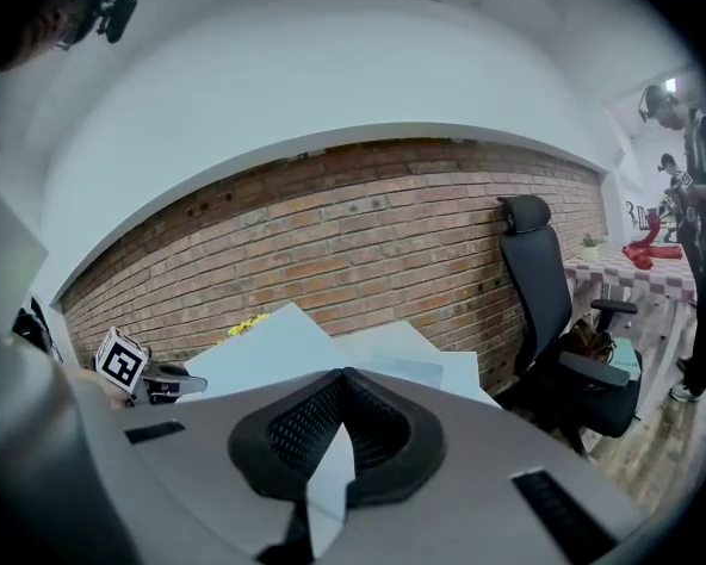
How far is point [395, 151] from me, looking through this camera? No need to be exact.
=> 59 cm.
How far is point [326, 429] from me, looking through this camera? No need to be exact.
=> 8 cm.
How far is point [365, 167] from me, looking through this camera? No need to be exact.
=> 59 cm.
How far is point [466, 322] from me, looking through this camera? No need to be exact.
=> 71 cm.
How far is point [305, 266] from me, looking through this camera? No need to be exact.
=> 62 cm.
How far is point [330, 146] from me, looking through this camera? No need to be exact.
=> 52 cm.
